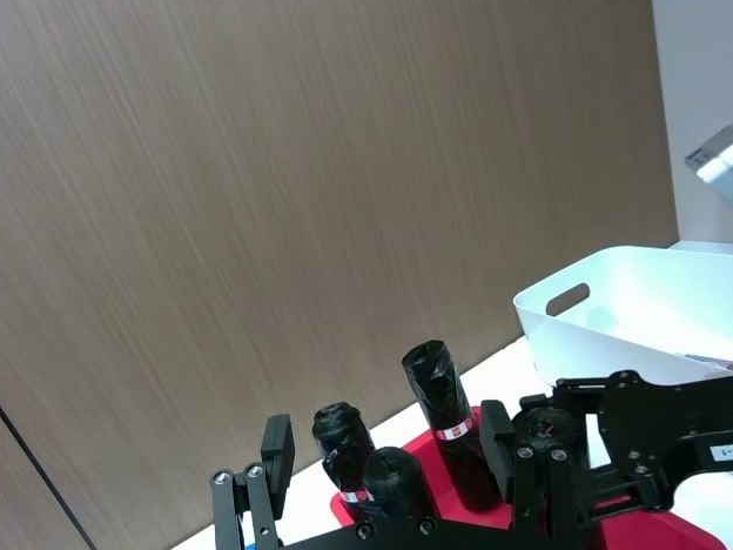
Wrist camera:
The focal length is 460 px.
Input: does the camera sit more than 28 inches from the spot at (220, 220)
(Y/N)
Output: N.
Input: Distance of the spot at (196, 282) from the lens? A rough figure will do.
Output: I'd estimate 19 inches.
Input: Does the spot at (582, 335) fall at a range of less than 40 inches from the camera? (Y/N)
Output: Y.
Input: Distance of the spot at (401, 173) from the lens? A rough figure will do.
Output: 23 inches or so.
